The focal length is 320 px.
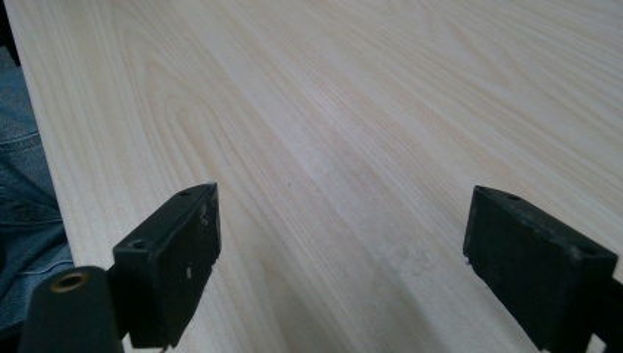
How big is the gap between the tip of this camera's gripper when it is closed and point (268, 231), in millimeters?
43

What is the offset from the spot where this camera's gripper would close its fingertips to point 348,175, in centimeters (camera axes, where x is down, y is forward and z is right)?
(-0.7, 4.2, 0.9)

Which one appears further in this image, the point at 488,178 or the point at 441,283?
the point at 488,178

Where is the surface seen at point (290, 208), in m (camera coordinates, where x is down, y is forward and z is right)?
(0.015, 0.146, -0.009)

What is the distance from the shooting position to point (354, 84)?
186 millimetres

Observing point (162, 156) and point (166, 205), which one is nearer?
point (166, 205)

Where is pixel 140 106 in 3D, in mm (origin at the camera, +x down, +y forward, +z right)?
(-39, 180, -97)

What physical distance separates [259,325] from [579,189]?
15.6 centimetres

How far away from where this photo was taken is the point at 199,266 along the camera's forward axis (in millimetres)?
78

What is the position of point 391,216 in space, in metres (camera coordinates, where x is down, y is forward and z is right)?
(0.018, 0.143, 0.036)

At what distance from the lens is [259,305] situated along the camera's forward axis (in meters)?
0.124

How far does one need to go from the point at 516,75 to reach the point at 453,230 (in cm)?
11.4

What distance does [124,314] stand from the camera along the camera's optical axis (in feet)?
0.206

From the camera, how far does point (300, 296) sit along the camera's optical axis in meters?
0.125

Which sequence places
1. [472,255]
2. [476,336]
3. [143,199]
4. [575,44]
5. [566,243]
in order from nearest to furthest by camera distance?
1. [566,243]
2. [472,255]
3. [476,336]
4. [143,199]
5. [575,44]

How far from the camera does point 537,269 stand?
71 mm

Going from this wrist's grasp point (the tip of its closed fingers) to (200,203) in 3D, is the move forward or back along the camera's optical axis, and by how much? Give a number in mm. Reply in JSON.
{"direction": "back", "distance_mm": 32}

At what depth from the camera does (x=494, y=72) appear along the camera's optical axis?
0.190 m

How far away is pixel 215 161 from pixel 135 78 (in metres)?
0.084

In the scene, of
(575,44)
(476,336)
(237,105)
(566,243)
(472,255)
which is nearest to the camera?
(566,243)

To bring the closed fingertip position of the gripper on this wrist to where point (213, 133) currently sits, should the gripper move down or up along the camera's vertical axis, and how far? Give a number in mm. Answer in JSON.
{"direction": "up", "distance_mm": 29}

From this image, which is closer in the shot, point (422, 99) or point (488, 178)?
point (488, 178)

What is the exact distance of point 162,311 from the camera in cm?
6.2

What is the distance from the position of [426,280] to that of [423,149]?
6.6cm

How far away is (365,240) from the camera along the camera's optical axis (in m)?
0.137

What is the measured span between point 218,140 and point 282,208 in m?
0.053
